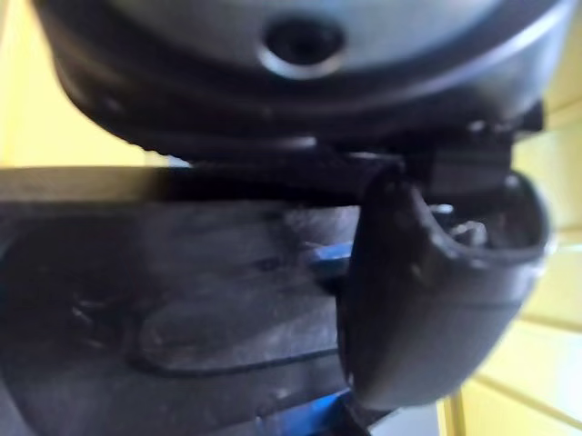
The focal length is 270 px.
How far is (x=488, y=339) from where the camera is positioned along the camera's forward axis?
2.21 inches

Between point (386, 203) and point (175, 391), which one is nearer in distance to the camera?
point (386, 203)

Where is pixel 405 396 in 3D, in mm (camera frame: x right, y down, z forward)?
(27, 43, 72)

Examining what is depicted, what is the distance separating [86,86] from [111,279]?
0.151 feet

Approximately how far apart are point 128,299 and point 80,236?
2.0cm

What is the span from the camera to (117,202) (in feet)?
0.21

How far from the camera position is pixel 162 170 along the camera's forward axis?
0.09 metres

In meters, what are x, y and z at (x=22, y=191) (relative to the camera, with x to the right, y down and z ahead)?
(-0.066, -0.010, 0.063)

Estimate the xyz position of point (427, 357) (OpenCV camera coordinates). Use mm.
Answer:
(28, 28, 61)

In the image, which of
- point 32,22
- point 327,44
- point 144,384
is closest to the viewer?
point 327,44

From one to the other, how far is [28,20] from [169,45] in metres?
0.24

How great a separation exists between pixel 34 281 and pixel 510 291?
10.4cm

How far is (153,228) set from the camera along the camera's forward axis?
0.07 meters

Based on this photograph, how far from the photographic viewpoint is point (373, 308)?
0.209 ft

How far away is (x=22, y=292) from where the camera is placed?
2.58 inches

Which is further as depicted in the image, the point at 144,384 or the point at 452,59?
the point at 144,384

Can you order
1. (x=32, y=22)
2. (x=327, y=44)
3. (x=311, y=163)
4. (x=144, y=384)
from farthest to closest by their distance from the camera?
(x=32, y=22) > (x=144, y=384) > (x=311, y=163) > (x=327, y=44)

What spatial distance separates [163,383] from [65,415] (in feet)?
0.10

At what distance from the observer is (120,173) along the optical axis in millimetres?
78

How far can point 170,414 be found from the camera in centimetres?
8.9

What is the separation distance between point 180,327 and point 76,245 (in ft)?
0.11

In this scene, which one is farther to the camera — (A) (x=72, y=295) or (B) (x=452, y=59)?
(A) (x=72, y=295)

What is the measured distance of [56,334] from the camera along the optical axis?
0.07 metres
